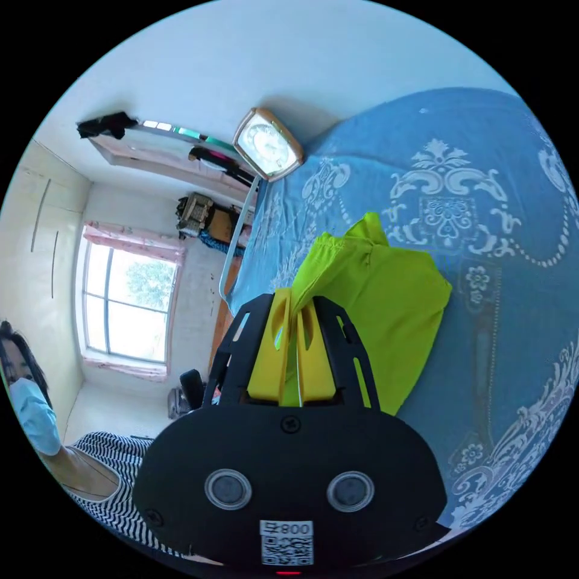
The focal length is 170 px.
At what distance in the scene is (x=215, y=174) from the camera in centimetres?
217.3

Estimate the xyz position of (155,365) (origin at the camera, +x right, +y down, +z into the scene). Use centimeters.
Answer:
(-456.3, 239.0, 433.7)

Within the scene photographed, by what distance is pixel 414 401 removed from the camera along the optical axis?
295 millimetres

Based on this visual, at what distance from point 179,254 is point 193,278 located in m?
0.785

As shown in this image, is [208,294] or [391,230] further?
[208,294]

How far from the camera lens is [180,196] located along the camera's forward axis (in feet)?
10.440

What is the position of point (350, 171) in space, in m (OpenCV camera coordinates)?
(0.277, -0.572, 0.639)

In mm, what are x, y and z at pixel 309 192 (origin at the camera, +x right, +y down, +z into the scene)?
(110, -604, 897)

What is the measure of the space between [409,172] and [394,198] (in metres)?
0.121

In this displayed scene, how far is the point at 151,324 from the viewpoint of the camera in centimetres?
421.1

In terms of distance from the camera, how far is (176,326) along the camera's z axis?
14.596 ft

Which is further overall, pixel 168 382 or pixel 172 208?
pixel 168 382

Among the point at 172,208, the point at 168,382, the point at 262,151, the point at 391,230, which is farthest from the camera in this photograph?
the point at 168,382

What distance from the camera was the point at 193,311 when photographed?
15.184 feet

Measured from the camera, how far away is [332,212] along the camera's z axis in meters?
0.715

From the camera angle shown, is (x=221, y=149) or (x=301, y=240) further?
(x=221, y=149)

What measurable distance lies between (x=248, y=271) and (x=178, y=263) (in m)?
3.857

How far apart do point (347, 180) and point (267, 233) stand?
764 mm

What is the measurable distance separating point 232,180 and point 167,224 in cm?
264.6

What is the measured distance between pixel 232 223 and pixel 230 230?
0.167m

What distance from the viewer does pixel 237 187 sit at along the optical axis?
8.807 ft

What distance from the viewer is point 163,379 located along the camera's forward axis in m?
4.307

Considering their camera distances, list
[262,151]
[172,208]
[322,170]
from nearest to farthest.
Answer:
[322,170], [262,151], [172,208]
